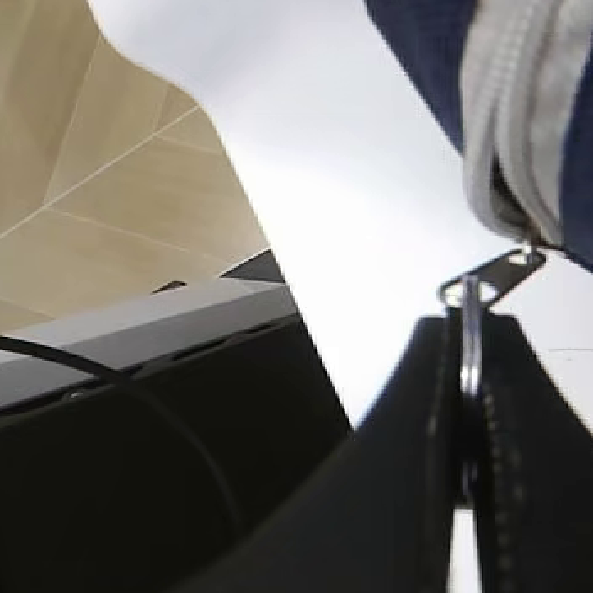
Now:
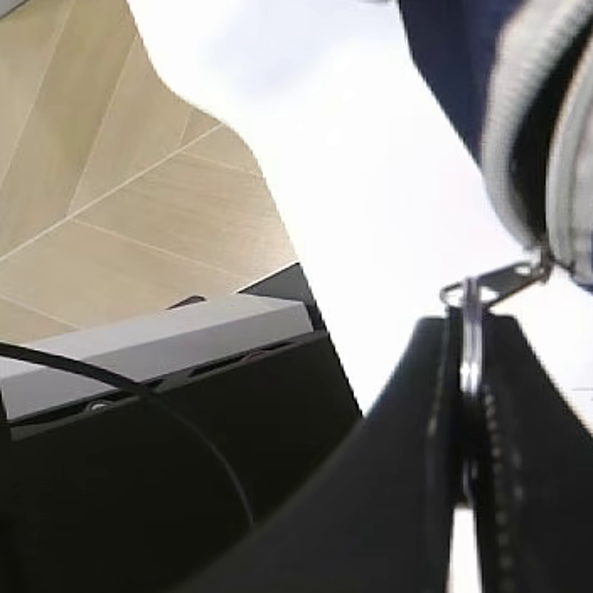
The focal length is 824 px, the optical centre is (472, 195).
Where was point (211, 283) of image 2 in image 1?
[192, 268]
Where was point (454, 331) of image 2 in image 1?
on the gripper
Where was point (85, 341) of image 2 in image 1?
[61, 329]
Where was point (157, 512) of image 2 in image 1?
[139, 501]
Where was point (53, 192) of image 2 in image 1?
[27, 182]
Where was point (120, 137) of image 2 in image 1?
[93, 123]
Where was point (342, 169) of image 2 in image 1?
[304, 133]
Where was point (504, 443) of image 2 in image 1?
on the gripper
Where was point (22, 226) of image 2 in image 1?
out of view
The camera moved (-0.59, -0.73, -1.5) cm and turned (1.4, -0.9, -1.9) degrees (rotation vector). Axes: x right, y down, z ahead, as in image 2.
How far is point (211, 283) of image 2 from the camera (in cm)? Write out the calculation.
Same point in image 1: (192, 268)
Lens distortion: small
Corrected for the turn = (192, 268) rotated by (-1.4, 0.9, 1.9) degrees = (203, 279)
Parallax in x = 203 − 211 = -8 px, too small to triangulate
Depth by eye ≈ 119.3 cm
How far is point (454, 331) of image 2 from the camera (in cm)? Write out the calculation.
Same point in image 1: it moves with the camera, so can't triangulate
Depth by eye ≈ 10.9 cm
